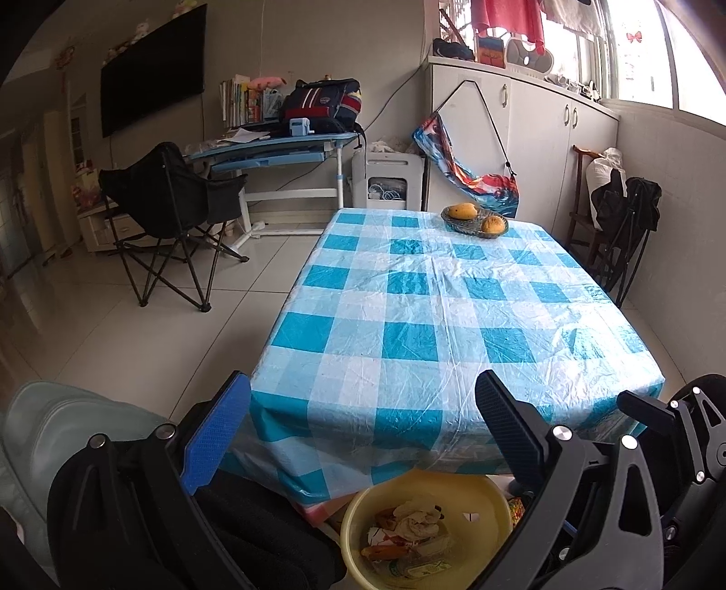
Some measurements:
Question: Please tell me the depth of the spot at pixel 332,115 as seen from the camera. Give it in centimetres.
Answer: 97.6 centimetres.

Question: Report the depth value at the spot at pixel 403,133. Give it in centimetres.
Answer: Maybe 135.2 centimetres.

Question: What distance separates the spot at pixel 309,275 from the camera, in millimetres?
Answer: The depth is 383 millimetres.

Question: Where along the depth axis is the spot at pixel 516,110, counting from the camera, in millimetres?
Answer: Close to 1004 millimetres.

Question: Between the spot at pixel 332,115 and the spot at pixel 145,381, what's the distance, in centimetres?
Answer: Approximately 123.2 centimetres.

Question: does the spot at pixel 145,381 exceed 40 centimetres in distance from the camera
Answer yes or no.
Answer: yes

